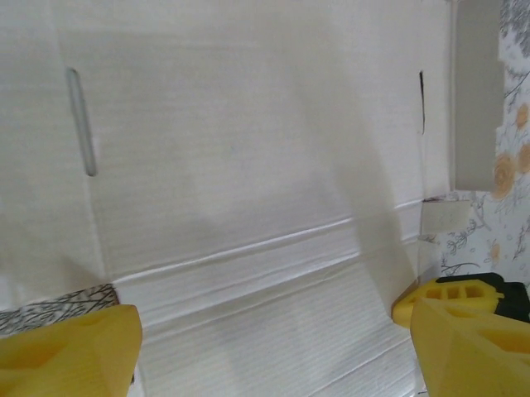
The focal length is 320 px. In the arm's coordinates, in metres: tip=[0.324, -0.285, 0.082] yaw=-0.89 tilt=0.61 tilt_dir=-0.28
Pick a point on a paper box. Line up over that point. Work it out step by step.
Paper box: at (249, 158)
Spot straight below the gripper: (201, 258)
Offset right in the picture ≈ 0.026 m
Offset up in the picture ≈ 0.047 m
Picture right, in the arm's axes = (cos(yaw), sin(yaw)) = (cos(-0.89), sin(-0.89)) = (0.629, -0.777)
Picture up, in the arm's axes = (-sin(yaw), cos(yaw)) = (0.777, 0.629)
Move = offset right × picture right + offset up × picture up = 0.026 × (0.629, -0.777) + 0.047 × (0.777, 0.629) = (0.053, 0.009) m
New position = tip + move = (0.324, -0.285) + (0.053, 0.009) = (0.377, -0.276) m
Length of the move = √(0.053² + 0.009²) = 0.054 m
Lined up before moving (within 0.02 m)? 0.054 ≥ 0.02, so no
